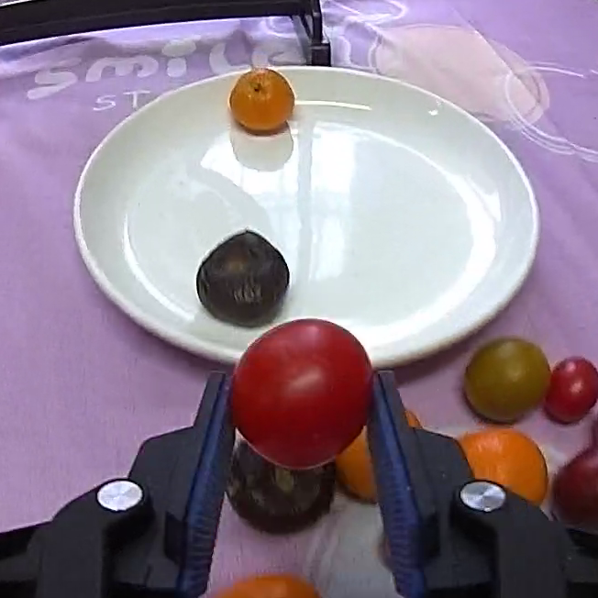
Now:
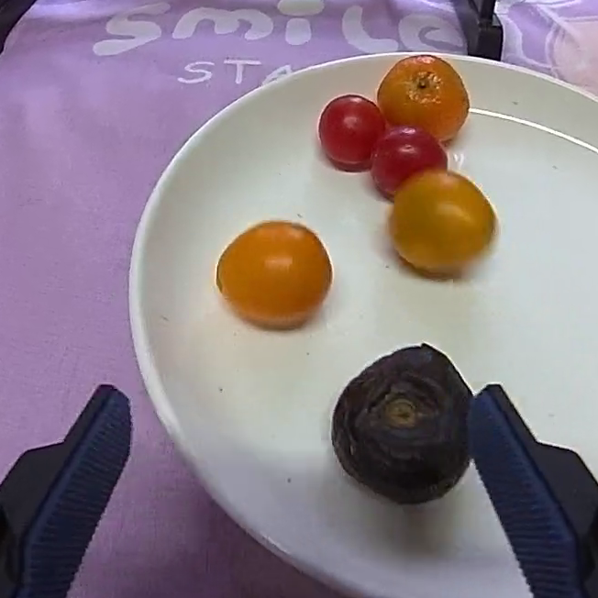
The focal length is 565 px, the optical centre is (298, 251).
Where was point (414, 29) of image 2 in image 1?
[264, 55]
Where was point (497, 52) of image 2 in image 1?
[326, 62]
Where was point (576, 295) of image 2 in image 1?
[375, 207]
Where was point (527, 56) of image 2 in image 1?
[353, 62]
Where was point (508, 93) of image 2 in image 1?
[328, 86]
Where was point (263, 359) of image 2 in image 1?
[161, 262]
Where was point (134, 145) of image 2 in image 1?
[66, 154]
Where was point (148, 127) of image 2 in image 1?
[74, 141]
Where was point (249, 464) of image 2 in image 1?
[153, 309]
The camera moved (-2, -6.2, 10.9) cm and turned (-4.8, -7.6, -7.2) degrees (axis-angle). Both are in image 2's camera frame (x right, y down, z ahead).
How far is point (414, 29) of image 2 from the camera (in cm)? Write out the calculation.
Same point in image 1: (264, 55)
Lens distortion: too large to triangulate
Estimated depth ≈ 34.2 cm
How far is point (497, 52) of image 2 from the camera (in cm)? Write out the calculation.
Same point in image 1: (326, 62)
Lens distortion: too large to triangulate
Estimated depth ≈ 32.6 cm
